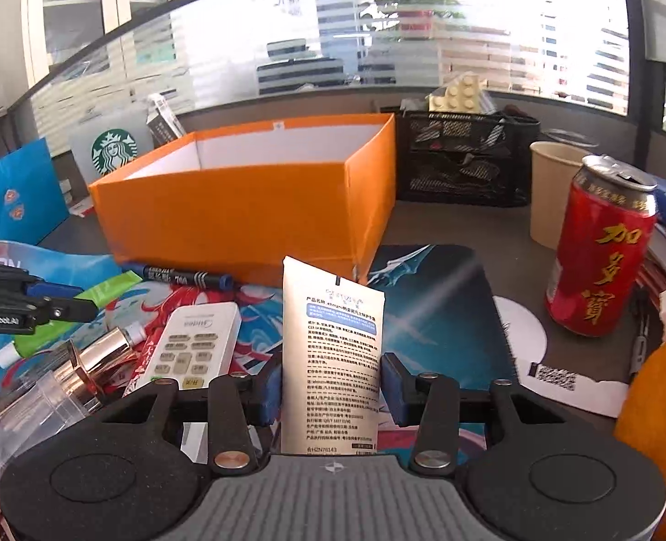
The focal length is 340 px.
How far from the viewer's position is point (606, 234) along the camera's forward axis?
154mm

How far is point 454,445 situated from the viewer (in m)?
0.059

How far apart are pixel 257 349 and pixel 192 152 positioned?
35.5 cm

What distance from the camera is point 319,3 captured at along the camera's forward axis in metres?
0.388

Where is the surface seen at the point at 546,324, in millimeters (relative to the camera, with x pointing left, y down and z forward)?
(-156, 38, 212)

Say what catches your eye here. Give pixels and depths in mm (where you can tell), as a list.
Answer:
- paper cup (549, 189): 270 mm
- cream tube (333, 341): 122 mm
- black mesh organiser (468, 157)
- orange fruit (655, 441)
- gold-capped bottle (92, 364): 182 mm
- red can (595, 245): 162 mm

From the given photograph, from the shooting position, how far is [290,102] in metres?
0.482

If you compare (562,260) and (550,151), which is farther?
(550,151)

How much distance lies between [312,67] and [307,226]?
349mm

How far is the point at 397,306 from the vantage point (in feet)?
0.815

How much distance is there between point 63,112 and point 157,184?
0.695 m

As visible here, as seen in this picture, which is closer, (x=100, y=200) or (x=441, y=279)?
(x=441, y=279)

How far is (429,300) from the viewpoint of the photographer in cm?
25.1

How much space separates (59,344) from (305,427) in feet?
0.940

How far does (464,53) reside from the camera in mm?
383

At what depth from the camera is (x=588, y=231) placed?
6.49 inches

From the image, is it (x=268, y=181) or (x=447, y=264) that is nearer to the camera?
(x=268, y=181)

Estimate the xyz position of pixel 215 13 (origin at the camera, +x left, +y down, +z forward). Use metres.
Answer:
(0.191, -0.422, 0.418)
